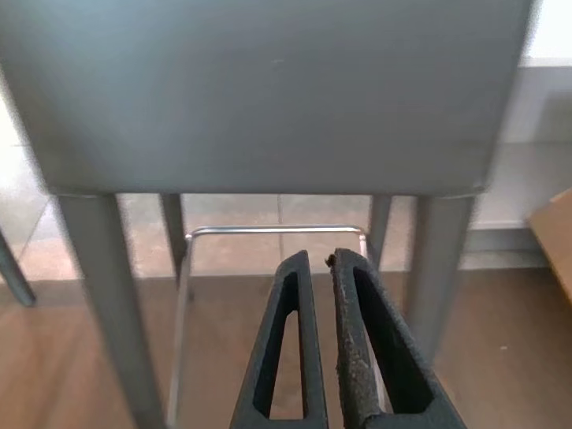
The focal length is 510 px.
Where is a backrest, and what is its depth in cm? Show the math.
Pixel: (187, 93)
Endpoints: (12, 95), (508, 95)
Span in pixels = 508 - 12 = 496 px
True span ≈ 34.9 cm
Depth = focal length · true span / span in pixels = 510 · 34.9 / 496 = 35.9 cm
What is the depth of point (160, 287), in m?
1.06
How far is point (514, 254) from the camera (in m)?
1.11
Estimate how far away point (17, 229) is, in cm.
119.4
